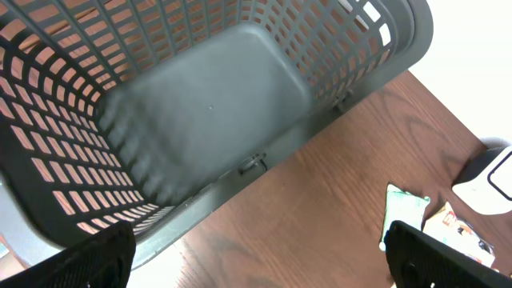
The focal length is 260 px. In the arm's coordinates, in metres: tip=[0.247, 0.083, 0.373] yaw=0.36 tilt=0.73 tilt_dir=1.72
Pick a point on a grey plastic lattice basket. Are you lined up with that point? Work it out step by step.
Grey plastic lattice basket: at (168, 93)
Going straight down, the gripper lands at: (217, 216)
Gap right in the image ≈ -0.098 m
Gap up in the image ≈ 0.214 m
Image right, in the arm's axes = (cos(yaw), sin(yaw)) = (cos(0.36), sin(0.36)) = (0.936, 0.352)
Image up, in the arm's axes = (-sin(yaw), cos(yaw)) = (-0.352, 0.936)
Move = gap right × image right + gap up × image up = -0.098 × (0.936, 0.352) + 0.214 × (-0.352, 0.936) = (-0.167, 0.166) m
Goal = tip + move = (0.247, 0.083) + (-0.167, 0.166) = (0.080, 0.249) m
Distance to move = √((-0.167)² + 0.166²) = 0.235 m
Lined up (within 0.02 m)? 0.235 ≥ 0.02, so no
